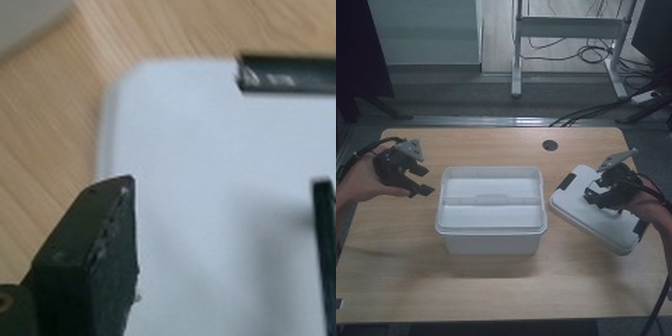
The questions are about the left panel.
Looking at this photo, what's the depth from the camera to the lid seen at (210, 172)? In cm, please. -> 19 cm.
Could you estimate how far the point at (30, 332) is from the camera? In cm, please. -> Its depth is about 6 cm.
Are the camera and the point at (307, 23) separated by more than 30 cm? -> nope
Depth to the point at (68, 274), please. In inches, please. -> It's 3 in away.
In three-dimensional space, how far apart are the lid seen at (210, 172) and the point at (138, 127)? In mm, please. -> roughly 33 mm
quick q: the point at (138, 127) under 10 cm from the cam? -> nope
